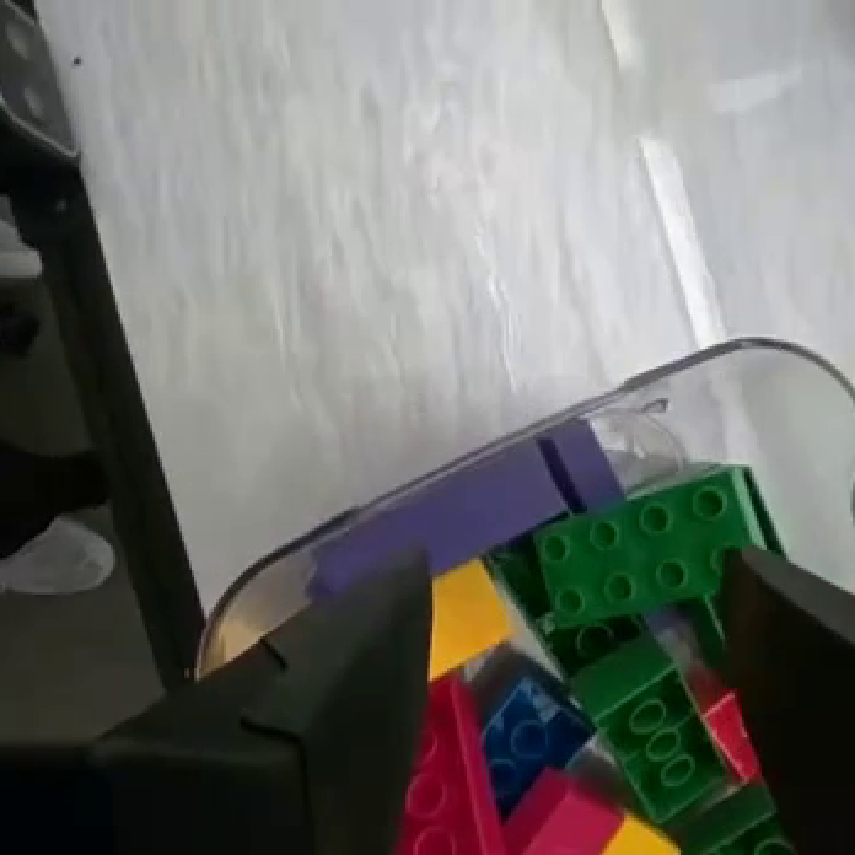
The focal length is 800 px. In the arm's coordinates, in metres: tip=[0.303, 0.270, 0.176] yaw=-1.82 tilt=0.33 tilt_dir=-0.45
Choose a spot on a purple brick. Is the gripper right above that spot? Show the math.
Purple brick: pixel (458, 509)
Going straight down, the gripper lands at: (510, 482)
Offset right in the picture ≈ -0.016 m
Offset up in the picture ≈ -0.008 m
Picture right, in the arm's axes = (cos(yaw), sin(yaw)) = (cos(-1.82), sin(-1.82)) = (-0.247, -0.969)
Picture up, in the arm's axes = (-sin(yaw), cos(yaw)) = (0.969, -0.247)
Move = offset right × picture right + offset up × picture up = -0.016 × (-0.247, -0.969) + (-0.008) × (0.969, -0.247) = (-0.004, 0.017) m
New position = tip + move = (0.303, 0.270) + (-0.004, 0.017) = (0.299, 0.287) m
Length of the move = √((-0.004)² + 0.017²) = 0.017 m
Lined up (within 0.02 m)? 0.017 < 0.02, so yes
